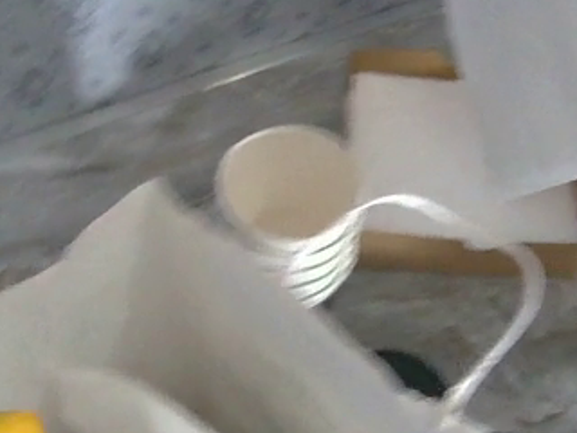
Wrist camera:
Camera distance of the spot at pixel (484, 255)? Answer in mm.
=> Approx. 576 mm
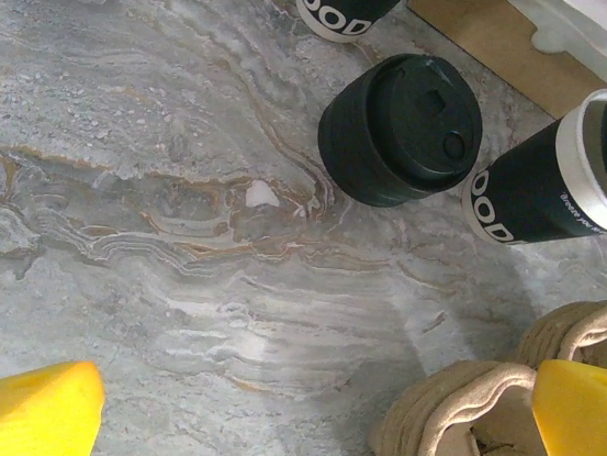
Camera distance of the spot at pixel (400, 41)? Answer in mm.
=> Approx. 350 mm
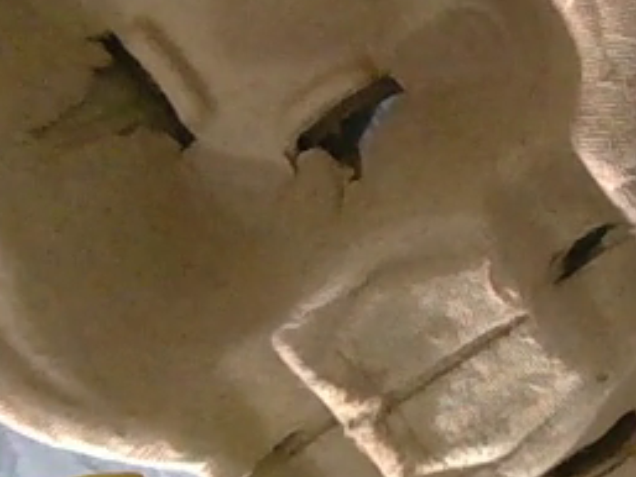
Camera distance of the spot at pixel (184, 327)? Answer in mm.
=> Approx. 144 mm
